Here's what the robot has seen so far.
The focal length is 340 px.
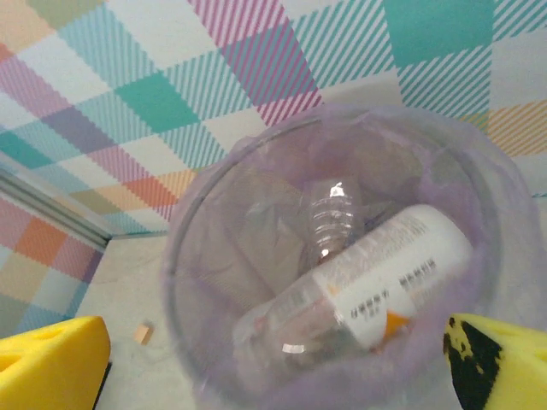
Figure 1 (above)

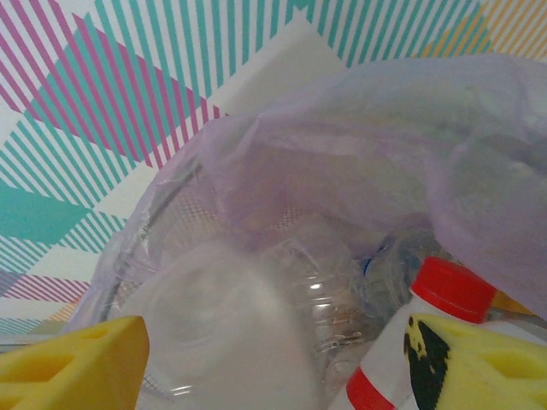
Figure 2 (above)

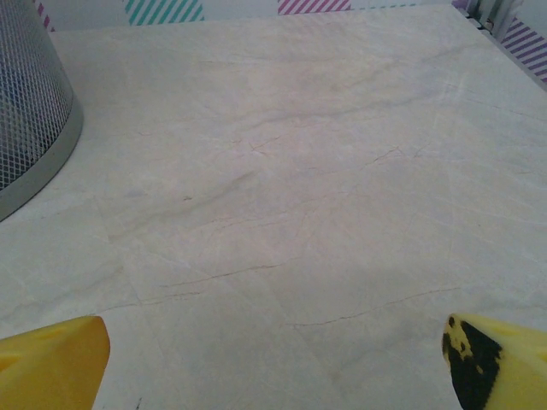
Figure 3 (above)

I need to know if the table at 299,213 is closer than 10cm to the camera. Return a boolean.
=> False
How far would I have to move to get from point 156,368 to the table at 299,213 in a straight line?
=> 10.7cm.
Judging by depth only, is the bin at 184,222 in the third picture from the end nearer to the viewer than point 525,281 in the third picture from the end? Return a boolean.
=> False
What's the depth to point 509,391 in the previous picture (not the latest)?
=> 5.6cm.
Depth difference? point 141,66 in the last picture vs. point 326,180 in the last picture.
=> 9.9cm.
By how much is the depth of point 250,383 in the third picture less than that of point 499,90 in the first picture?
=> 21.4cm.
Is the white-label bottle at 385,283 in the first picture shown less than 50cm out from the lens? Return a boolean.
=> True
